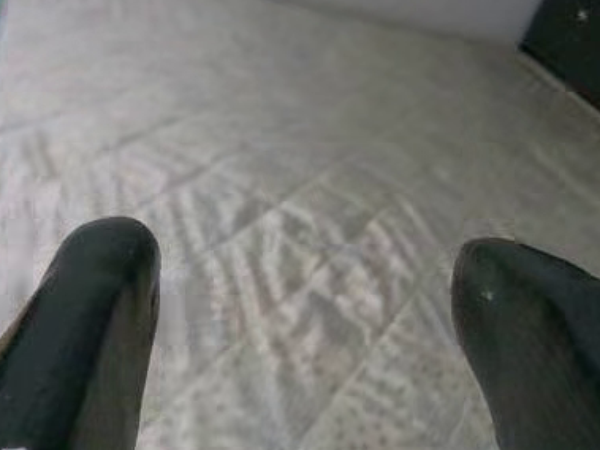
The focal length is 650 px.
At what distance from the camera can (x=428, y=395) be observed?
0.590m

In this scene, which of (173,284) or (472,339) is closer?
(472,339)

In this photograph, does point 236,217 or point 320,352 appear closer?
point 320,352

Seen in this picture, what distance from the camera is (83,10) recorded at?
1048 millimetres

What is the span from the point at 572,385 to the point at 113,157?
2.352ft

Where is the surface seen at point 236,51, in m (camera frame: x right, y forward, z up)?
(-0.111, 1.115, 0.303)

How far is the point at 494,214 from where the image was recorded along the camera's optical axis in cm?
92.2

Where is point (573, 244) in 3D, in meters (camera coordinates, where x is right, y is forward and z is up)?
(0.387, 0.925, -0.029)

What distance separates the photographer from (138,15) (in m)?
1.105

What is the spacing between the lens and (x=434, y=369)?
620mm

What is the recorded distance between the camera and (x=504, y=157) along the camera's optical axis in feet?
3.618

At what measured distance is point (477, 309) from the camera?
9.9 cm

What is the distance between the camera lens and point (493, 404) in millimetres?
97

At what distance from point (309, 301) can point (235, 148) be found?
0.281 meters

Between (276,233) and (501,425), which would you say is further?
(276,233)

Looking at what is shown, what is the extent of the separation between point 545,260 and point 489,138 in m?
1.120

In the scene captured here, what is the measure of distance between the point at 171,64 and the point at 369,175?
35.9 cm

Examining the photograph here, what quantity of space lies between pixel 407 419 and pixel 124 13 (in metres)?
0.854

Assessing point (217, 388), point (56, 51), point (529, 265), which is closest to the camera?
point (529, 265)

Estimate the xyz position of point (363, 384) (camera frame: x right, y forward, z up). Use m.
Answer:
(0.056, 0.576, -0.143)

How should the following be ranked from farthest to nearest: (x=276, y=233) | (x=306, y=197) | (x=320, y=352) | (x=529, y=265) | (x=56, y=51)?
(x=56, y=51), (x=306, y=197), (x=276, y=233), (x=320, y=352), (x=529, y=265)

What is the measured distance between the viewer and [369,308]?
66.5cm
